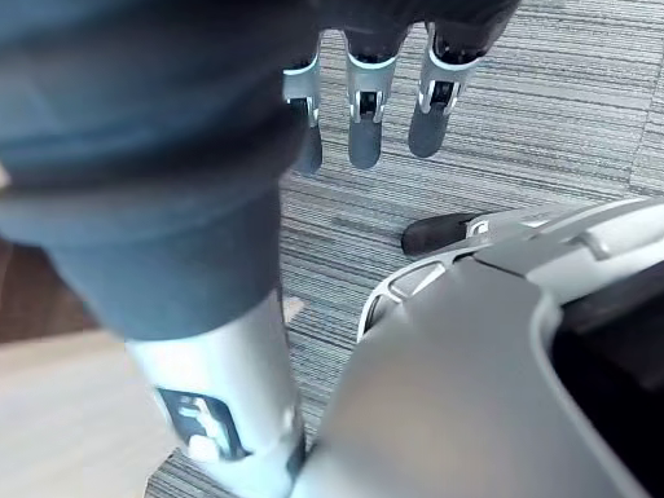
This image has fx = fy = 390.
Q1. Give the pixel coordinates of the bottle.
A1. I'd need a view that shows the bottle, and this one doesn't.

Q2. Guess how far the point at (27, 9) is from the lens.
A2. Roughly 33 millimetres from the viewpoint.

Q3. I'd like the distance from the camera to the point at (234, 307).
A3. It's roughly 52 millimetres from the lens.

